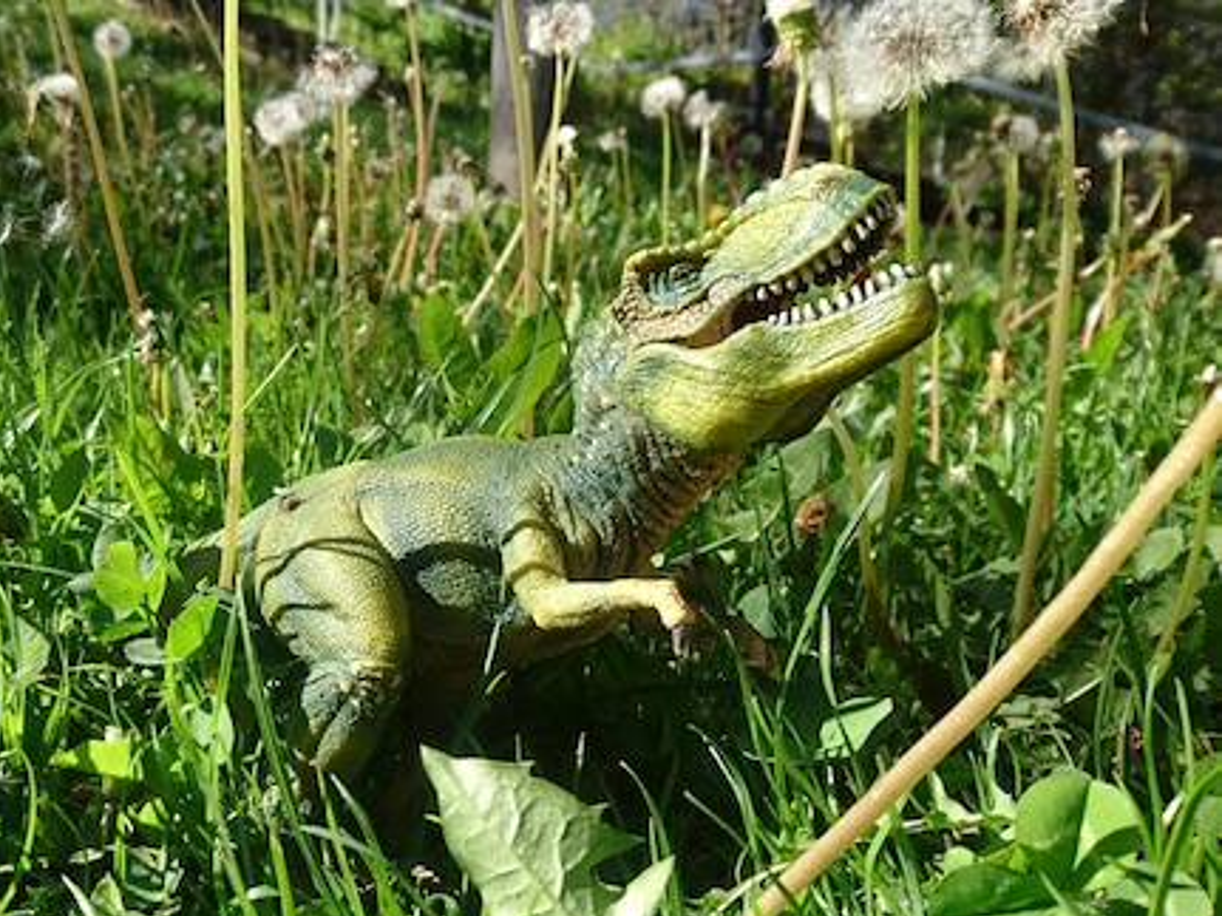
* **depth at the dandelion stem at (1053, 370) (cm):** 66.2
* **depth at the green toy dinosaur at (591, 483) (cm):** 60.8
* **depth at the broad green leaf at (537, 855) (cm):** 55.1
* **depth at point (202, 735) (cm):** 61.3
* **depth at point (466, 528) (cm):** 60.3
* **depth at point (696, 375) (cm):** 58.3
